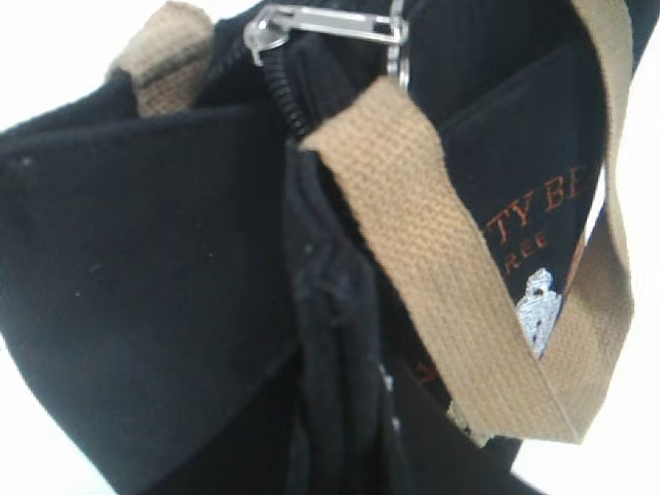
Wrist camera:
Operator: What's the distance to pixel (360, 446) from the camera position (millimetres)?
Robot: About 82 mm.
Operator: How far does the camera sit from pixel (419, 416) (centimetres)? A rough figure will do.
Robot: About 8 cm.
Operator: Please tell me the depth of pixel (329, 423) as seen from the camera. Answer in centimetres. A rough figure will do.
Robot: About 8 cm.
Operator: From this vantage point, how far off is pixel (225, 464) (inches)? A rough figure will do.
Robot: About 3 in.
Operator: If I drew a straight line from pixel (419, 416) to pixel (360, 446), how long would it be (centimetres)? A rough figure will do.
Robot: About 1 cm.
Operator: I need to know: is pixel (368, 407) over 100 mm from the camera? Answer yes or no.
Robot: No.
